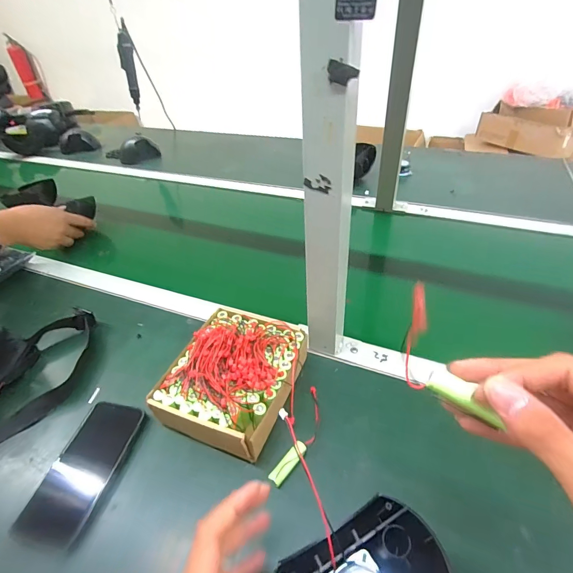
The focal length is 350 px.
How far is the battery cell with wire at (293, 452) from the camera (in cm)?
39.6
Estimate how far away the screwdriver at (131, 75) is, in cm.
112.0
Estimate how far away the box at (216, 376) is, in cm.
42.9
